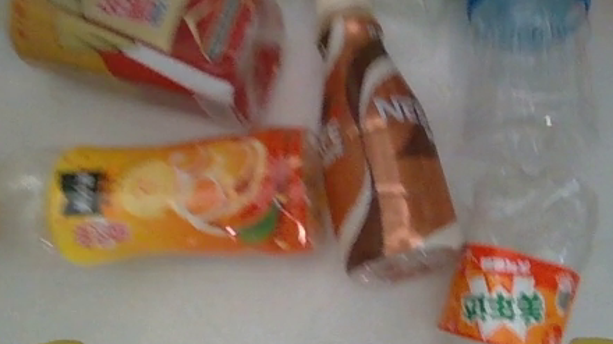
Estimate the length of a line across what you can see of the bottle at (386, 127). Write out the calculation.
Physical size ≈ 5.2 cm
Endpoints: (321, 146), (426, 116)
Size in the image = √((426 - 321)² + (146 - 116)²) = 109 px
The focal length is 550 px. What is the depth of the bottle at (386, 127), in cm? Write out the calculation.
Distance = focal length × physical size / size in the image = 550 × 5.2 / 109 = 26.2 cm
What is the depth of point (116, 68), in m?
0.284
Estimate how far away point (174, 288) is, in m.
0.299
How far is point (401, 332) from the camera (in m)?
0.283
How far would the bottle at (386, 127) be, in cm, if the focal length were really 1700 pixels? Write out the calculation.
Distance = focal length × physical size / size in the image = 1700 × 5.2 / 109 = 81.1 cm
